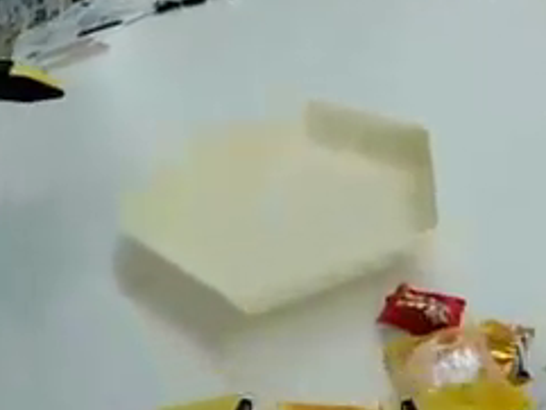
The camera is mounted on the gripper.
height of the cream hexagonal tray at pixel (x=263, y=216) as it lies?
2.6 cm
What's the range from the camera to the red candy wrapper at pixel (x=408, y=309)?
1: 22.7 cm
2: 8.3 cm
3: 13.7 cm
1
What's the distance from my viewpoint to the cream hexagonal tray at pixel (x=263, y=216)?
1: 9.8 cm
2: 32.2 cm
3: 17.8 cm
2
